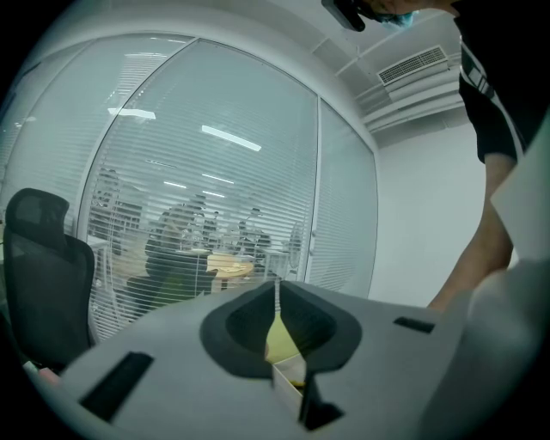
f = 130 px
Question: Tell me how far into the scene point <161, 255> sits, measured from the camera. Answer in cm.
Answer: 37.1 cm.

Question: Quick one: depth of point <258, 218> (cm)?
Answer: 56.2 cm.

Question: Hey, which is nearer the camera, point <315, 185> or point <192, 228>?
Answer: Point <192, 228>.

Question: closest to cam between point <340, 201> and point <236, 160>?
Answer: Point <236, 160>.

Question: What's the camera depth reading for point <252, 240> (cm)?
Answer: 54.7 cm.

Question: Estimate the true distance between point <192, 228> and point <252, 240>. Answer in cm.
Answer: 24.2 cm.

